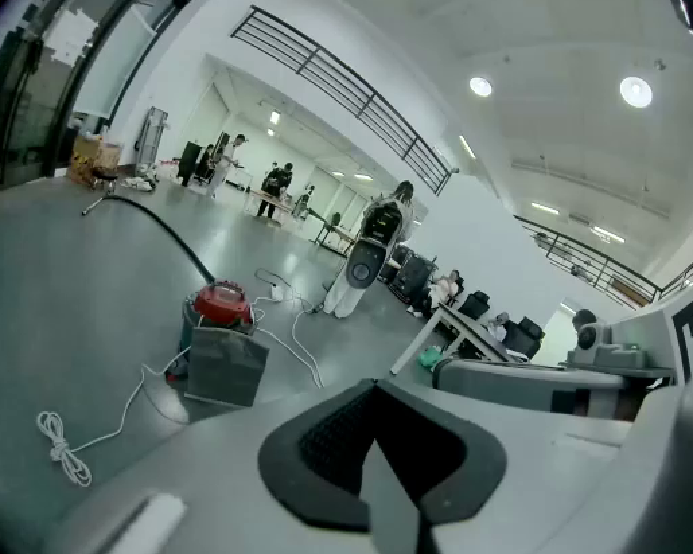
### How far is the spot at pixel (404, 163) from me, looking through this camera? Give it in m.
about 4.705 m

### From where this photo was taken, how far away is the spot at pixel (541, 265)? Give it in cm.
about 281.8 cm

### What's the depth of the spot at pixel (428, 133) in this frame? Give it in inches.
about 181.3 in

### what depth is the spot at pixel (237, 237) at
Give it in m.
about 2.595 m

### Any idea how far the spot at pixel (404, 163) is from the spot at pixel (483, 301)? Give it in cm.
about 386.8 cm

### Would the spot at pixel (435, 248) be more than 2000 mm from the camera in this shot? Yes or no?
yes

